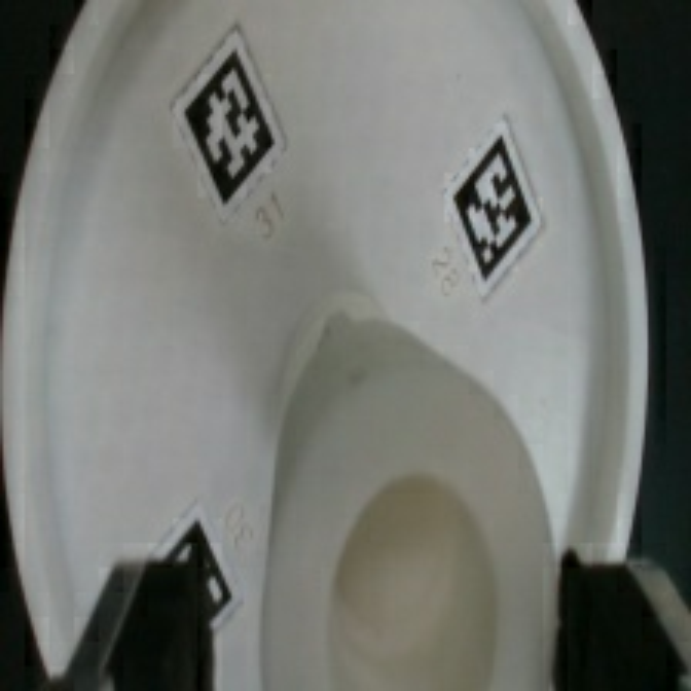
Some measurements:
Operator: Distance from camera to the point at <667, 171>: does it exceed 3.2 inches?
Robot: yes
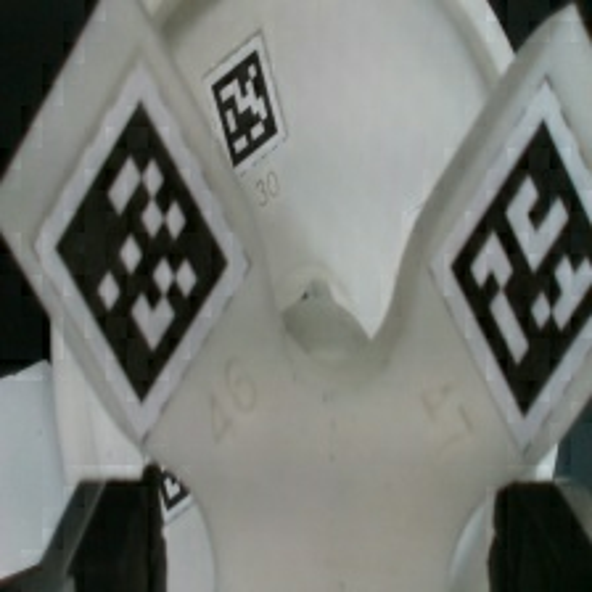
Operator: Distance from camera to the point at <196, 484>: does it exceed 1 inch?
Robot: yes
